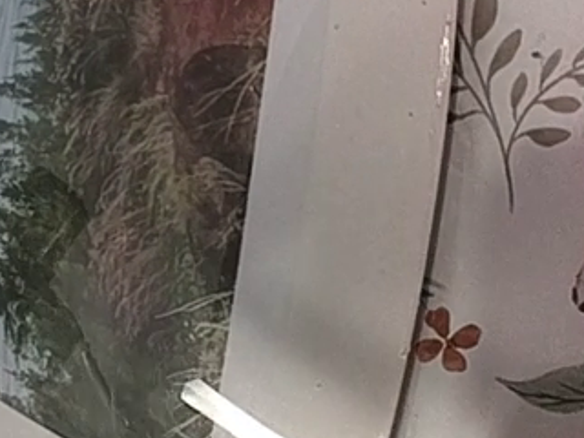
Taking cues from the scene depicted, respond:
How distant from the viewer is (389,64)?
0.11m

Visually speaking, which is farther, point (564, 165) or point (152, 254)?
point (152, 254)

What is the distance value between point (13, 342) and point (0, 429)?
33 millimetres

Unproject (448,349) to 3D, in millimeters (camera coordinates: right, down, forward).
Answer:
(30, 25, 116)

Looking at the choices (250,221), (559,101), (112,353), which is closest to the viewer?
(559,101)

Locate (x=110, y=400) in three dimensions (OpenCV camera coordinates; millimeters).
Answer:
(-45, 47, 149)

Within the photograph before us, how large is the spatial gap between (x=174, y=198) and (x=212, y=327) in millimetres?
30

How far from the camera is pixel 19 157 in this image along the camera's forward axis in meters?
0.16

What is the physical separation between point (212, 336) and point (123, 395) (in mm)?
33

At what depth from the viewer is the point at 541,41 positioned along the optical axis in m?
0.10

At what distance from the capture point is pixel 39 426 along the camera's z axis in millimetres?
163

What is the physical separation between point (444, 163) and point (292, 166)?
0.097 feet

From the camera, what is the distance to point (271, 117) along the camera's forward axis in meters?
0.12

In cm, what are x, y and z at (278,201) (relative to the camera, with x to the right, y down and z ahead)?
(-0.3, -0.3, 12.4)

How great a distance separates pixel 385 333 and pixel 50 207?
0.09m

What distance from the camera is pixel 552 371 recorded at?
0.11 m

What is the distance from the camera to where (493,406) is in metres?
0.11

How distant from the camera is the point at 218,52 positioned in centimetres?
12.9

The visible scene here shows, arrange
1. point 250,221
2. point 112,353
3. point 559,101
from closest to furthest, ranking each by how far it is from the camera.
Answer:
point 559,101 → point 250,221 → point 112,353

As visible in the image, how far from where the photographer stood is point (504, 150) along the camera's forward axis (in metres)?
0.11

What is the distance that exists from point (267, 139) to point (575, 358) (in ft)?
0.24

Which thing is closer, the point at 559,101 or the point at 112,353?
the point at 559,101

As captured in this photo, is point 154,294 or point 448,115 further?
point 154,294
